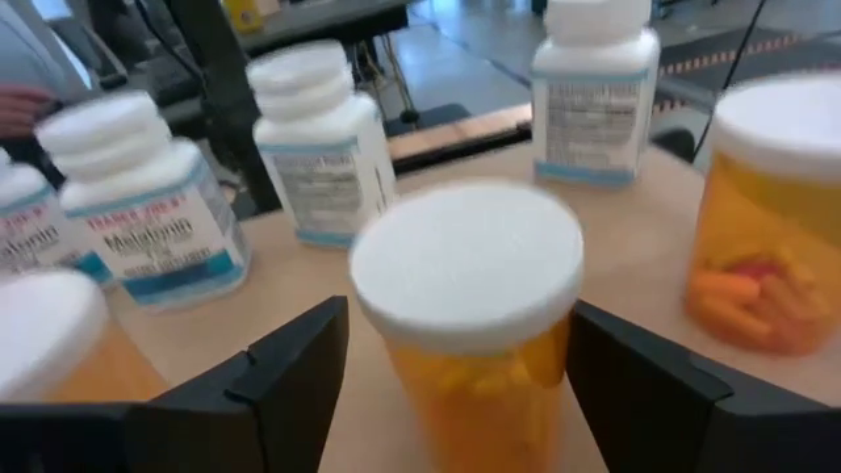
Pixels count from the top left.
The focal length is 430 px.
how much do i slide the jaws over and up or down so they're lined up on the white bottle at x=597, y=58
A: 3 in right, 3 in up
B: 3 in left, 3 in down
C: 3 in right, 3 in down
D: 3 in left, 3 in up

A

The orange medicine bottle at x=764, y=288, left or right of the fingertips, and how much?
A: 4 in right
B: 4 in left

A

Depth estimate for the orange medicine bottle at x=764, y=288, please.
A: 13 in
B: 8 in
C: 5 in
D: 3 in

C

